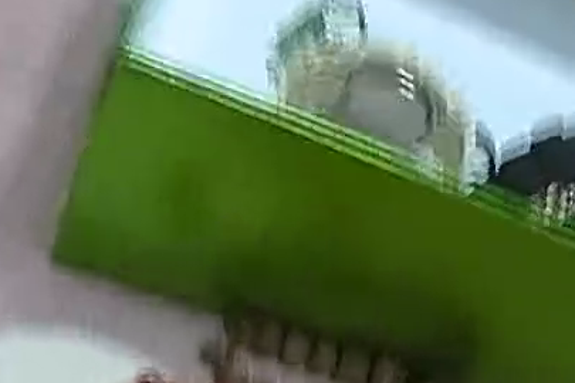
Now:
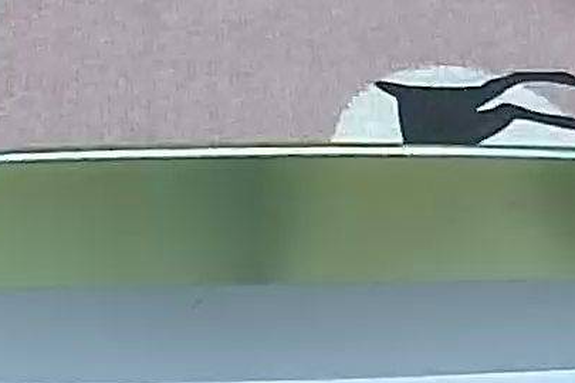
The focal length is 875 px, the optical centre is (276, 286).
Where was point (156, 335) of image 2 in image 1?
out of view
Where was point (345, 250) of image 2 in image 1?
out of view
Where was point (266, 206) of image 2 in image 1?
out of view
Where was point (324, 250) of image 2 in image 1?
out of view
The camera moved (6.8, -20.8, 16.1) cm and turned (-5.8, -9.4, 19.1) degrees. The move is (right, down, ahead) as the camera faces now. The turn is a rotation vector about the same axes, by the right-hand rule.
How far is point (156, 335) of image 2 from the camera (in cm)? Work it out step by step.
Same point in image 1: out of view, so can't triangulate
Depth: about 16.4 cm
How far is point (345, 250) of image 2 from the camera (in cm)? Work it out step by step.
Same point in image 1: out of view, so can't triangulate
Depth: about 14.5 cm
